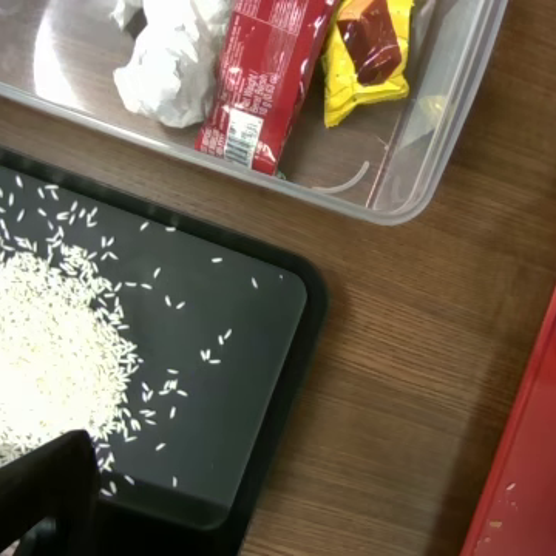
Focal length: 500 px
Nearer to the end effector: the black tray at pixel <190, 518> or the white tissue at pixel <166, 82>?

The white tissue

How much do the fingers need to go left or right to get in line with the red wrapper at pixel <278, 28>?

Left by 0.033 m

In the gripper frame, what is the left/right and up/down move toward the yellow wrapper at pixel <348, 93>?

Right by 0.002 m, up by 0.042 m

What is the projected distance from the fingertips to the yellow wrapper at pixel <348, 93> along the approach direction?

0.225 m

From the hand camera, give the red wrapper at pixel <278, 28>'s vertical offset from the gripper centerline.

Up by 0.075 m

